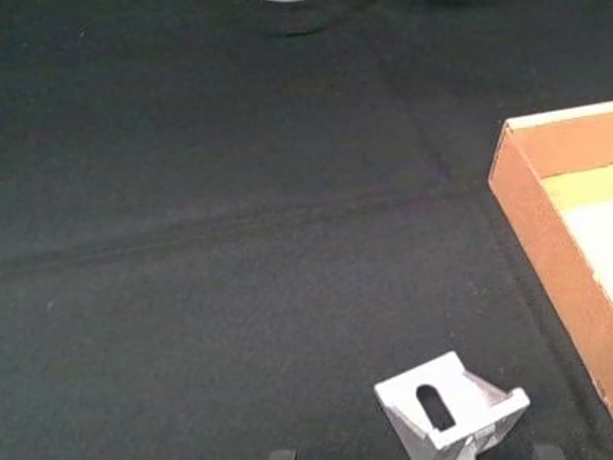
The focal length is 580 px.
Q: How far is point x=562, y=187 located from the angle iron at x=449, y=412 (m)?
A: approx. 0.137 m
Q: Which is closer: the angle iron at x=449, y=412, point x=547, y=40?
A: the angle iron at x=449, y=412
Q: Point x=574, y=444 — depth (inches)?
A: approx. 8.0 in
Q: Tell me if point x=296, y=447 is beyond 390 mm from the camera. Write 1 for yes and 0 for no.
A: 0
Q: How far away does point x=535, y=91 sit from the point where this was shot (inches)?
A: approx. 12.9 in
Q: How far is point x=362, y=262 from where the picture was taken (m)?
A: approx. 0.258 m
